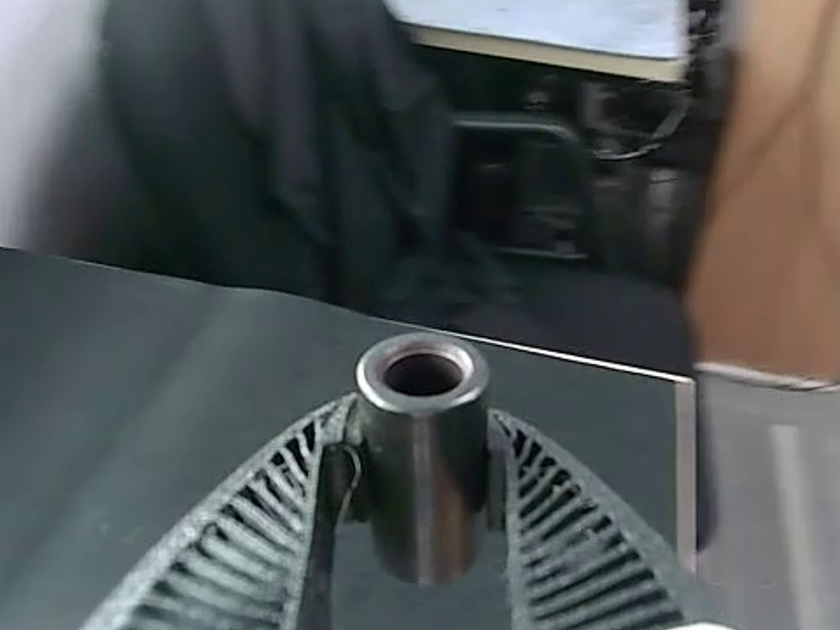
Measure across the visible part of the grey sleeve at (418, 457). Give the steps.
Actual size ≈ 2.0 cm
Edges: (359, 457), (489, 457)
Size in the image = 489 − 359 = 130 px
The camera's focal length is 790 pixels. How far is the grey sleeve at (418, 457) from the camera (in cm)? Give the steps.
Depth = focal length × actual size ÷ size in the image = 790 × 2.0 ÷ 130 = 12.2 cm
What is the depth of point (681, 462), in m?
0.426
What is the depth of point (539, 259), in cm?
122.4
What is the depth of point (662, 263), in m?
1.846
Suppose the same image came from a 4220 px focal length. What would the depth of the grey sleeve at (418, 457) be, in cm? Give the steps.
Depth = focal length × actual size ÷ size in the image = 4220 × 2.0 ÷ 130 = 64.9 cm
